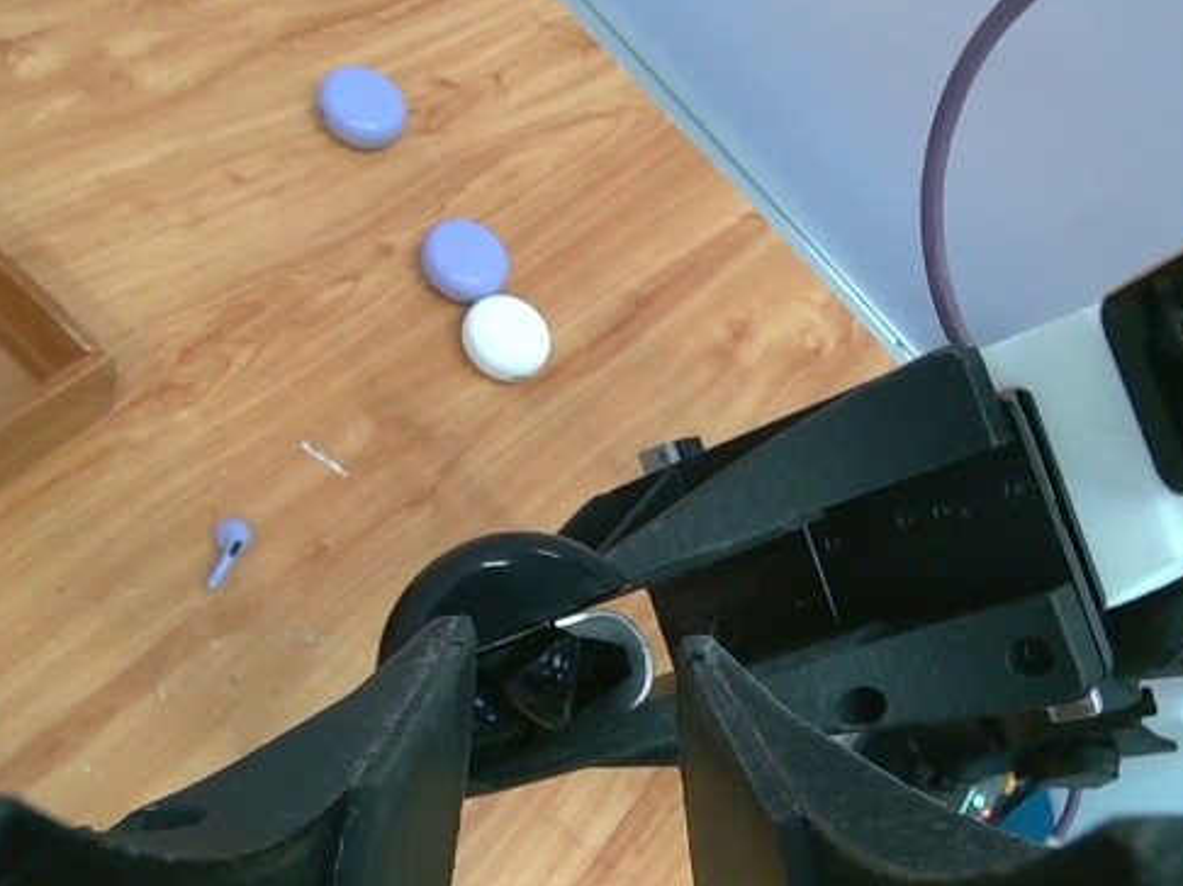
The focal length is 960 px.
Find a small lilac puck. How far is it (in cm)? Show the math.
Position in the image: (463, 251)
Edge pixels: (433, 228), (495, 290)
Size in pixels = √((495 - 433)² + (290 - 228)²) = 88 px
Real size ≈ 4.8 cm
Distance from the camera = focal length × real size / size in pixels = 960 × 4.8 / 88 = 52.4 cm
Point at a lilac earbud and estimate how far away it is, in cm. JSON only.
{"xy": [234, 536], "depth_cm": 41.8}
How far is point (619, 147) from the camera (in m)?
0.634
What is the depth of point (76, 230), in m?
0.449
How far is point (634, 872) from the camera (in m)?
0.449
